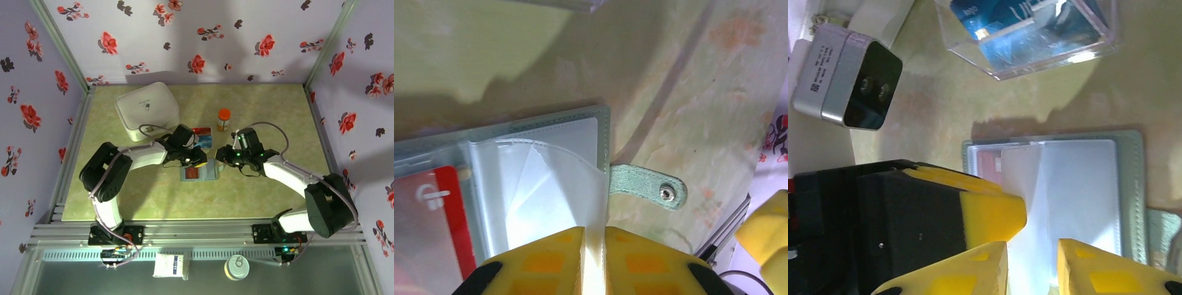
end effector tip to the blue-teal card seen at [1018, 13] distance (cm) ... 13
